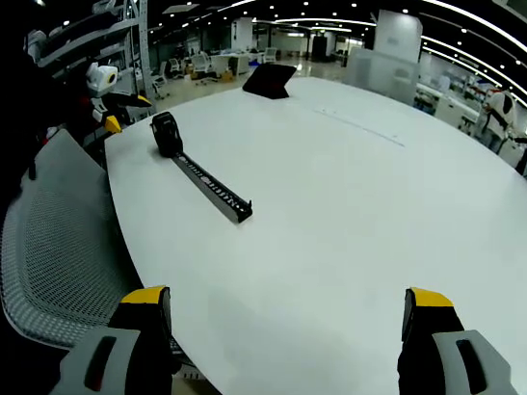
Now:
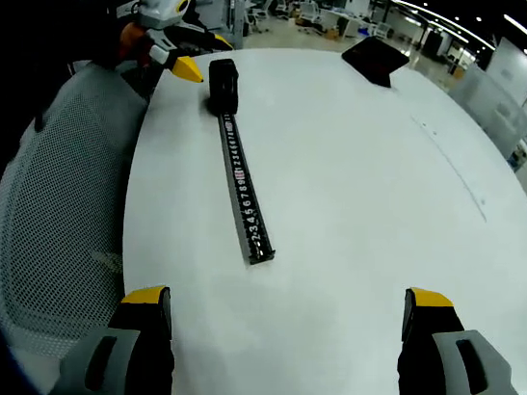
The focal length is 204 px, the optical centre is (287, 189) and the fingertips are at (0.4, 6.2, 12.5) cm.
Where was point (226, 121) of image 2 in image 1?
[179, 157]
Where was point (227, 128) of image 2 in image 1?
[182, 160]
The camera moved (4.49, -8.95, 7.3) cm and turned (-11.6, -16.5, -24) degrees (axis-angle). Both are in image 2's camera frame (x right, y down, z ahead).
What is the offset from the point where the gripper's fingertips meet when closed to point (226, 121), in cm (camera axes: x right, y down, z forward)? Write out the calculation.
In image 1: (179, 157)
Lens distortion: too large to triangulate
Depth ~ 28.4 cm
Right of the camera ~ -9.1 cm
Down from the camera ~ -10.0 cm
From the fingertips = (right, down, depth) - fingertips = (-9.1, -10.0, 28.4) - (0.4, 6.2, 12.5) = (-9.5, -16.2, 15.9) cm
Between the fingers? no
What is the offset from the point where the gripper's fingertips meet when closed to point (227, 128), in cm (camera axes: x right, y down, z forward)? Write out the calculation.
In image 1: (182, 160)
Lens distortion: too large to triangulate
Depth ~ 27.5 cm
Right of the camera ~ -8.6 cm
Down from the camera ~ -8.7 cm
From the fingertips = (right, down, depth) - fingertips = (-8.6, -8.7, 27.5) - (0.4, 6.2, 12.5) = (-9.0, -14.9, 15.0) cm
Between the fingers? no
